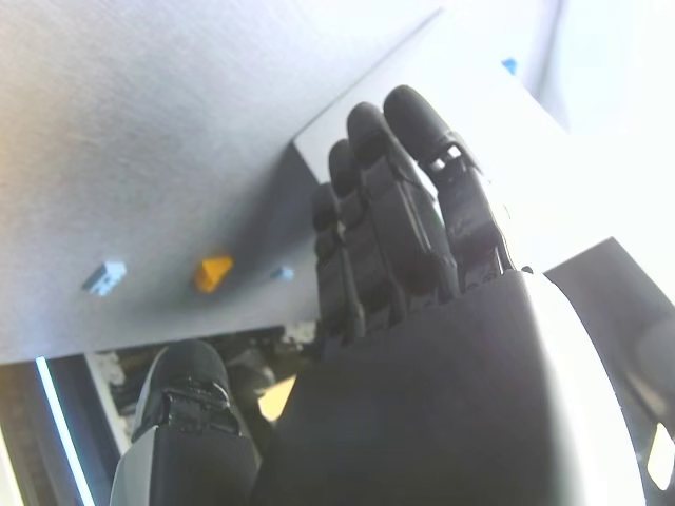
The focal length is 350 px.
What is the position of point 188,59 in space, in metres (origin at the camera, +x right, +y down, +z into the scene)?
(-0.088, -0.106, 0.174)

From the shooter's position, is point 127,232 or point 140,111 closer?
point 140,111

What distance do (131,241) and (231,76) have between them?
15.8 cm

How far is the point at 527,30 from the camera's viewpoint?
11.97 inches

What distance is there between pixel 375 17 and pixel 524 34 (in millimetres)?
176

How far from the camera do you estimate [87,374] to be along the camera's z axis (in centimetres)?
59.2

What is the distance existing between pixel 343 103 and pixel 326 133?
2.4cm

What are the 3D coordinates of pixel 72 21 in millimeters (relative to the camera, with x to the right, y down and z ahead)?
(-116, -100, 135)

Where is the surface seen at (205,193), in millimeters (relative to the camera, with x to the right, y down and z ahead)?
(-120, -58, 267)

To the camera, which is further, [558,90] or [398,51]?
[558,90]

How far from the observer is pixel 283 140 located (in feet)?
0.860

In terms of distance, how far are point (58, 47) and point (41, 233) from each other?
12.9cm

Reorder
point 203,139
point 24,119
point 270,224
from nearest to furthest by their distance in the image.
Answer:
point 24,119 < point 203,139 < point 270,224

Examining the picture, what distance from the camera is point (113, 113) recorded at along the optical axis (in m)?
0.177

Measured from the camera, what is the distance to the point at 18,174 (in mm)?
176

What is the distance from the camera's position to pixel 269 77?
0.685ft

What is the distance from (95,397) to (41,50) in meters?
0.626

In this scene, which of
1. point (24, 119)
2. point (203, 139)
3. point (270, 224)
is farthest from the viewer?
point (270, 224)

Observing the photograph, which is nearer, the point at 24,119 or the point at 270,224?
the point at 24,119

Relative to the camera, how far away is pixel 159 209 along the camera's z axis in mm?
256

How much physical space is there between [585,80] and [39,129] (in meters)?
0.441

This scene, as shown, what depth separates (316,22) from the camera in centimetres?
19.5

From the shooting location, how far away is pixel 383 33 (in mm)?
225
